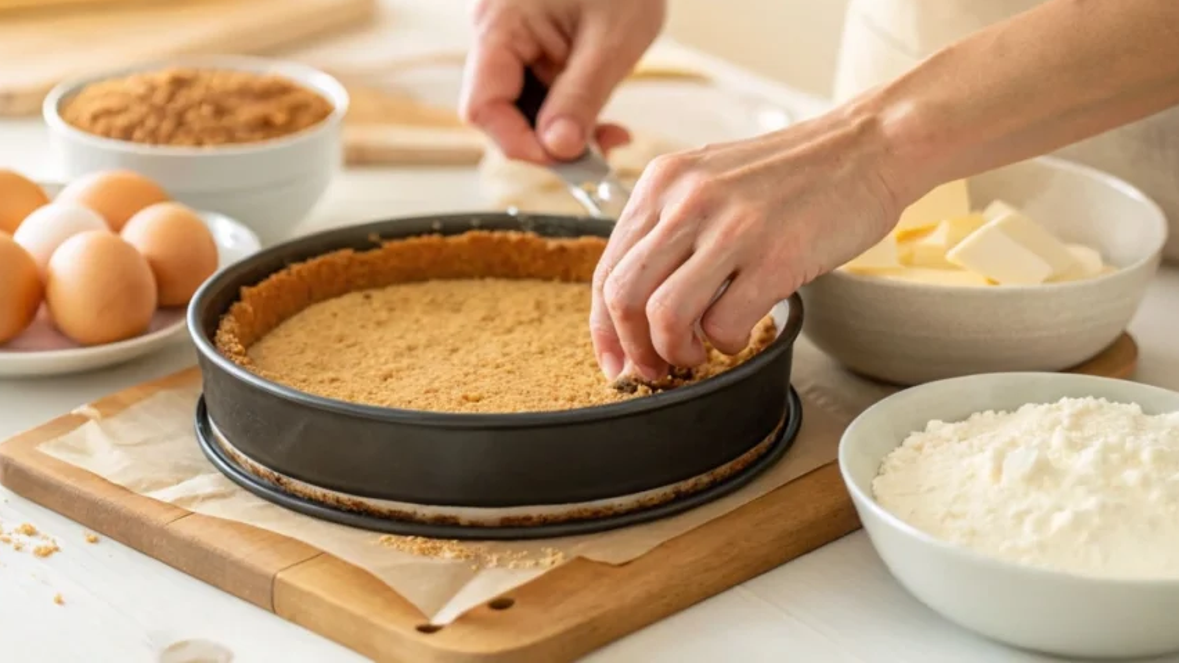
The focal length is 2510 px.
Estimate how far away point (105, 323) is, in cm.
105.4
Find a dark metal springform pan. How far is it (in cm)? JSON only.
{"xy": [482, 439], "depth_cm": 91.1}
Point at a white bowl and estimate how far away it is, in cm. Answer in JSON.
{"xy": [1001, 313], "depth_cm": 102.8}
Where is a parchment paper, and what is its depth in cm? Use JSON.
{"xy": [429, 582], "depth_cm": 89.9}
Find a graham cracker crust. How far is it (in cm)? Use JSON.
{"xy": [443, 324], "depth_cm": 106.6}
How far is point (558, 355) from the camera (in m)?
1.03
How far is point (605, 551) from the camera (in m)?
0.92
